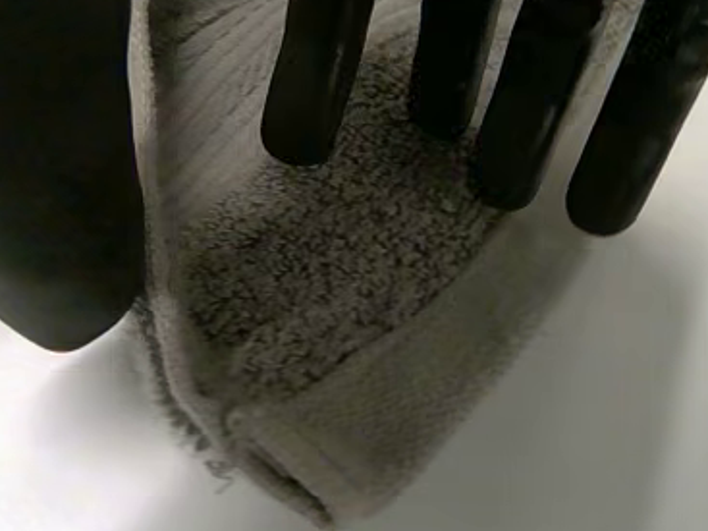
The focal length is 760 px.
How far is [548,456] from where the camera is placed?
0.774 ft

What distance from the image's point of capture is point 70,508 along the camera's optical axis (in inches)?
8.46

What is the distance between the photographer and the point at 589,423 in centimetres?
24.4

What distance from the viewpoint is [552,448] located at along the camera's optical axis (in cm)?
23.7

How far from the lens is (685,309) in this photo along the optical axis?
278 mm

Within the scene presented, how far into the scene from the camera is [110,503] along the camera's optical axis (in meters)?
0.216

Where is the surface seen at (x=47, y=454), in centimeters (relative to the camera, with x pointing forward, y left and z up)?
(22.4, 9.1, -5.6)

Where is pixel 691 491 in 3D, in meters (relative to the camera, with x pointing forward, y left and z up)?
(0.234, -0.105, -0.070)

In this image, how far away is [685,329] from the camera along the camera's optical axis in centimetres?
27.2

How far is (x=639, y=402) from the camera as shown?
25.0 cm

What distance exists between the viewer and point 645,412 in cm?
24.9
